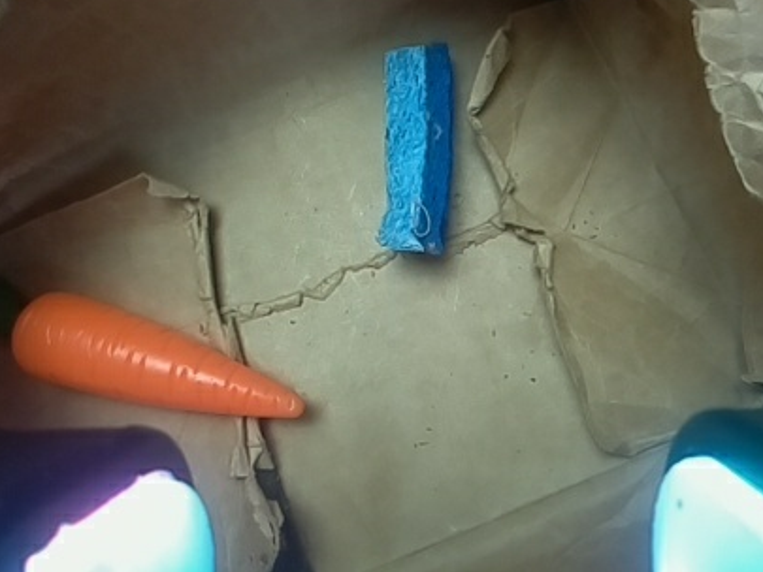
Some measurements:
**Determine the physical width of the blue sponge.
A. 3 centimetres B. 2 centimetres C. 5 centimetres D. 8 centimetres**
B.

